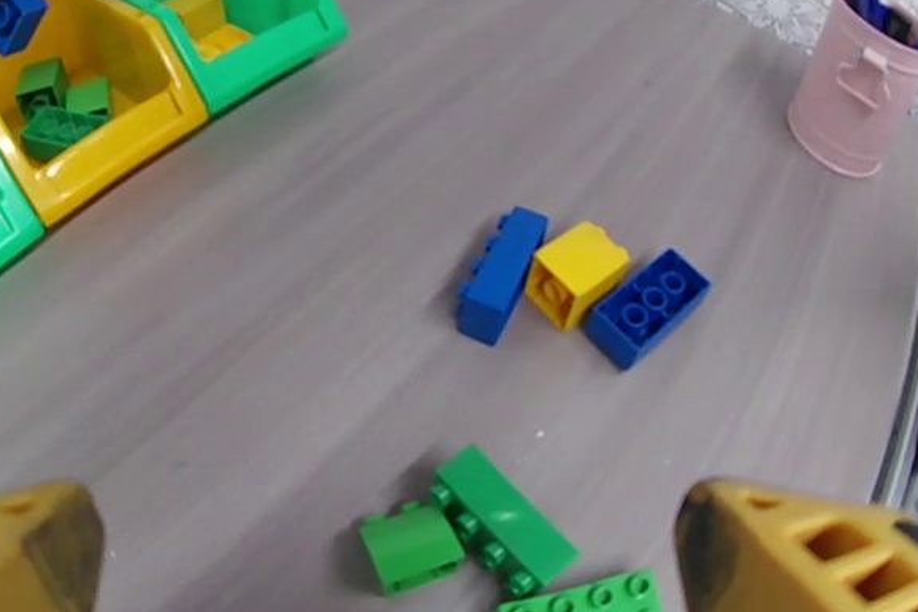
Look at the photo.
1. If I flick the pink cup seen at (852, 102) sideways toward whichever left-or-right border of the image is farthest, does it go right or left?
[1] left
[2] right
1
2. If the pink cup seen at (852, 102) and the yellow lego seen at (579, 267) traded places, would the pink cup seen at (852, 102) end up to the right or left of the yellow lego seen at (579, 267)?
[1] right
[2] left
2
